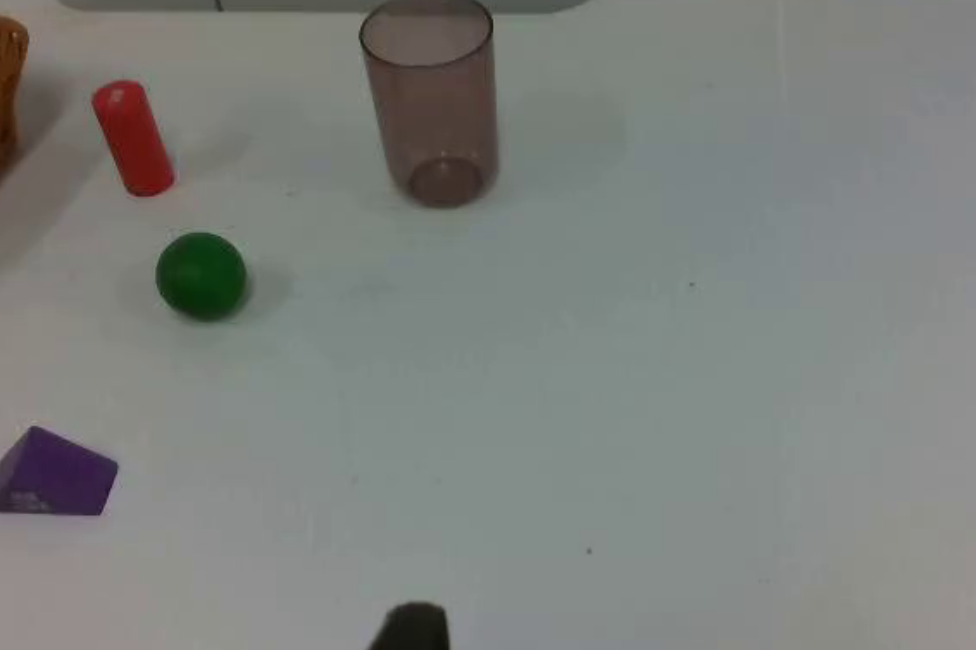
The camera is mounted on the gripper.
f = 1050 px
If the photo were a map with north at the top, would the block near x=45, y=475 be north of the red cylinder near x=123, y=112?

no

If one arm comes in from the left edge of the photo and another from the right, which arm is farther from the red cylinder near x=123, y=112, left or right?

right

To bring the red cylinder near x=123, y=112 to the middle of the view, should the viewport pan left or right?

left

